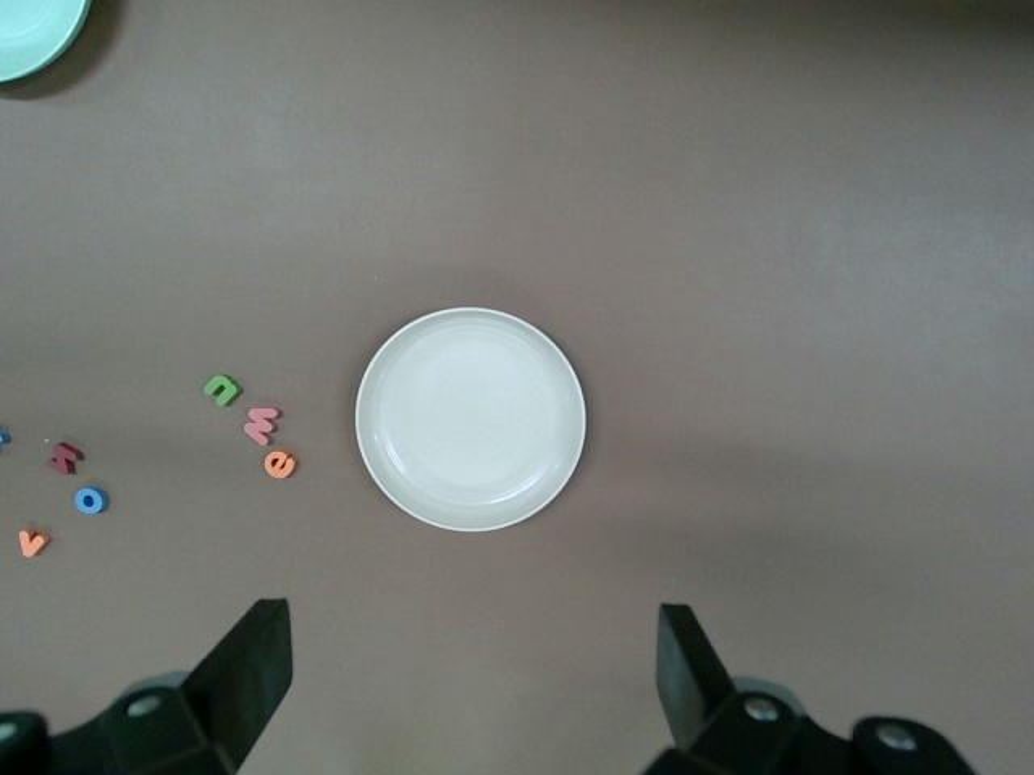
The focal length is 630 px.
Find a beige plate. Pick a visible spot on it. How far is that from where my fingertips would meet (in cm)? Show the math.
Where the fingertips would meet: pixel (479, 617), depth ≈ 16.4 cm
Beige plate: pixel (470, 418), depth ≈ 56.1 cm
Ahead = object depth − fingertip depth = 56.1 − 16.4 = 39.7 cm
Right of the fingertips ≈ -3.4 cm
Down from the fingertips ≈ -3.4 cm
Distance = √(ahead² + right² + down²) = √(39.7² + (-3.4)² + (-3.4)²) = 40.0 cm
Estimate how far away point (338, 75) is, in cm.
51.7
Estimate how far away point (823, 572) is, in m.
0.589
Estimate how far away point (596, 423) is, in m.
0.566
